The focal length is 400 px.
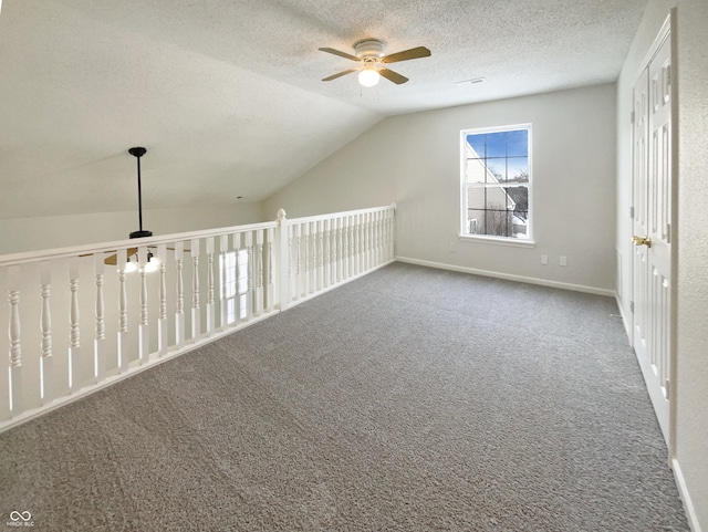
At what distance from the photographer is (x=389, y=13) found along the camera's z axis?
9.35ft

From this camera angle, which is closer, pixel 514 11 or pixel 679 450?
pixel 679 450

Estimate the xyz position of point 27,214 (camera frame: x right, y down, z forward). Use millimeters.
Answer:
(-3900, -620, 4777)

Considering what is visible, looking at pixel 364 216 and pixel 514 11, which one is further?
pixel 364 216

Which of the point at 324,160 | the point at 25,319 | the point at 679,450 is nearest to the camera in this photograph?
the point at 679,450

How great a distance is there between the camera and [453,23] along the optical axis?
3.00 meters

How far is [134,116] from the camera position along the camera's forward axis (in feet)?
13.1

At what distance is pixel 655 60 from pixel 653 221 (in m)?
0.93

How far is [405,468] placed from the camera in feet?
6.09

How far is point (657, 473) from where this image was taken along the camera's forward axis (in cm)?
179

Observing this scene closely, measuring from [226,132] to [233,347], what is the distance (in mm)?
2969

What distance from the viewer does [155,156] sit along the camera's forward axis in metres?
4.82

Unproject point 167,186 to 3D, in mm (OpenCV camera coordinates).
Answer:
(-2622, -1120, 5633)

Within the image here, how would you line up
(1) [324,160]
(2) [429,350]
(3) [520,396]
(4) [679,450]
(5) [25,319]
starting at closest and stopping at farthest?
(4) [679,450] → (3) [520,396] → (2) [429,350] → (5) [25,319] → (1) [324,160]

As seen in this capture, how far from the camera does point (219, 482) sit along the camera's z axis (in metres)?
1.77

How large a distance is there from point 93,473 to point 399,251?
5242mm

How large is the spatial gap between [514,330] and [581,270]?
6.35ft

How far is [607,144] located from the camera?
4559 millimetres

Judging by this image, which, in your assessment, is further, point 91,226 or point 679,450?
point 91,226

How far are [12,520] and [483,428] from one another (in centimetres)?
212

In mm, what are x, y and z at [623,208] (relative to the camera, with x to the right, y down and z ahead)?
(2605, -556, 3873)

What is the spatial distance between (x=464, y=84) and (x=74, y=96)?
12.7ft

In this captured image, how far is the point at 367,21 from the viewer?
9.74ft
